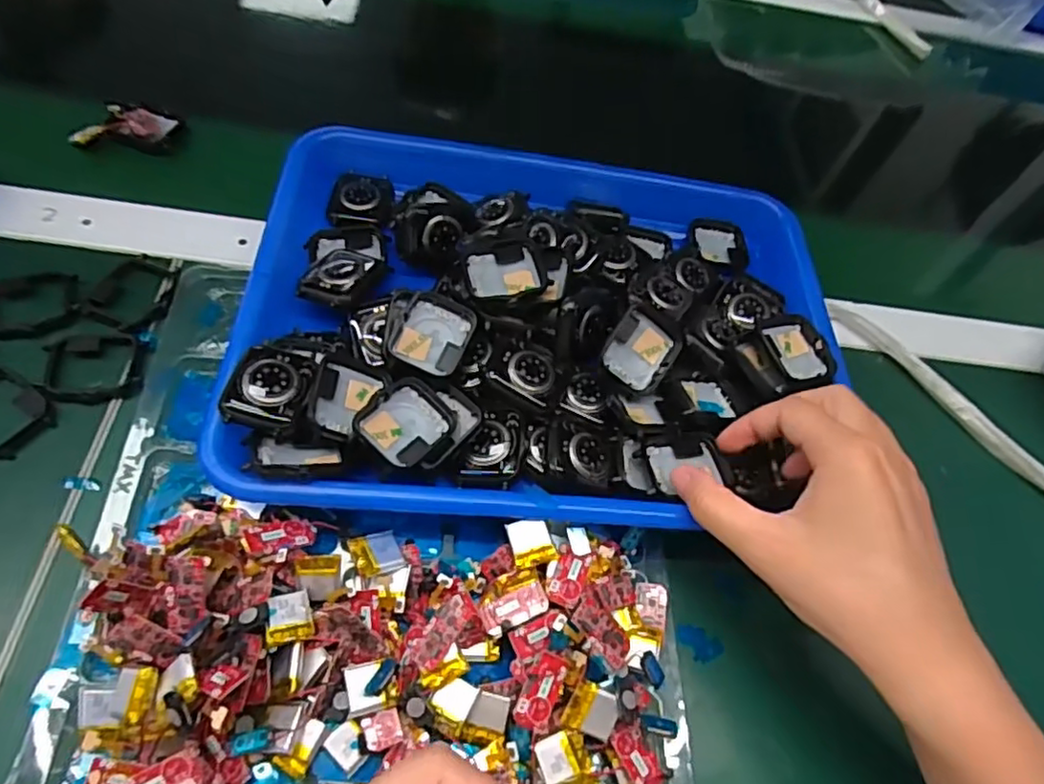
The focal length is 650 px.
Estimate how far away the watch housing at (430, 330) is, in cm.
32.5
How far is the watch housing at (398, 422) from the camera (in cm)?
30.3
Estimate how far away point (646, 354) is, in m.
0.34
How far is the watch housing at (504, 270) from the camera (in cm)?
34.2
